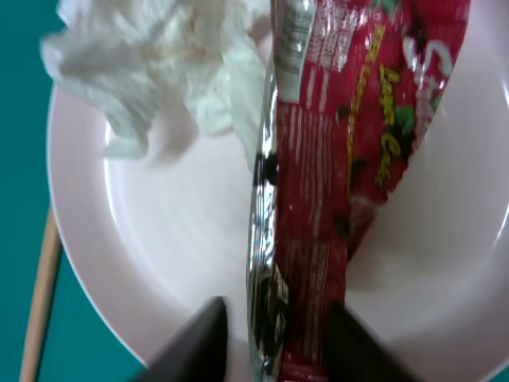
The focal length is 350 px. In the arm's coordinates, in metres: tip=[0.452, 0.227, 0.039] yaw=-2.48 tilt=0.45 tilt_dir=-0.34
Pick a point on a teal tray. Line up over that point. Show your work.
Teal tray: pixel (85, 354)
Going straight down, the gripper lands at: (274, 315)
Offset right in the picture ≈ -0.107 m
Offset up in the picture ≈ -0.050 m
Picture right, in the arm's axes = (cos(yaw), sin(yaw)) = (cos(-2.48), sin(-2.48)) = (-0.789, -0.614)
Picture up, in the arm's axes = (-sin(yaw), cos(yaw)) = (0.614, -0.789)
Move = offset right * picture right + offset up * picture up = -0.107 * (-0.789, -0.614) + (-0.050) * (0.614, -0.789) = (0.054, 0.105) m
Goal = tip + move = (0.452, 0.227) + (0.054, 0.105) = (0.506, 0.332) m
Length of the move = sqrt(0.054^2 + 0.105^2) = 0.118 m
Already lined up (within 0.02 m)? 0.118 >= 0.02, so no
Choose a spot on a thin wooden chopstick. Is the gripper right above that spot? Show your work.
Thin wooden chopstick: pixel (48, 265)
Going straight down, the gripper lands at: (274, 315)
Offset right in the picture ≈ -0.125 m
Offset up in the picture ≈ -0.006 m (measured in the arm's xy plane; from this camera angle, the point appears above the landing spot)
Picture right, in the arm's axes = (cos(yaw), sin(yaw)) = (cos(-2.48), sin(-2.48)) = (-0.789, -0.614)
Picture up, in the arm's axes = (-sin(yaw), cos(yaw)) = (0.614, -0.789)
Move = offset right * picture right + offset up * picture up = -0.125 * (-0.789, -0.614) + (-0.006) * (0.614, -0.789) = (0.095, 0.081) m
Goal = tip + move = (0.452, 0.227) + (0.095, 0.081) = (0.547, 0.308) m
Length of the move = sqrt(0.095^2 + 0.081^2) = 0.125 m
Lined up (within 0.02 m)? 0.125 >= 0.02, so no
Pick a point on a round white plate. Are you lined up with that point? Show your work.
Round white plate: pixel (467, 265)
Going straight down, the gripper lands at: (274, 315)
Offset right in the picture ≈ 0.056 m
Offset up in the picture ≈ 0.008 m
Picture right, in the arm's axes = (cos(yaw), sin(yaw)) = (cos(-2.48), sin(-2.48)) = (-0.789, -0.614)
Picture up, in the arm's axes = (-sin(yaw), cos(yaw)) = (0.614, -0.789)
Move = offset right * picture right + offset up * picture up = 0.056 * (-0.789, -0.614) + 0.008 * (0.614, -0.789) = (-0.039, -0.041) m
Goal = tip + move = (0.452, 0.227) + (-0.039, -0.041) = (0.413, 0.186) m
Length of the move = sqrt((-0.039)^2 + (-0.041)^2) = 0.057 m
Lined up (within 0.02 m)? 0.057 >= 0.02, so no
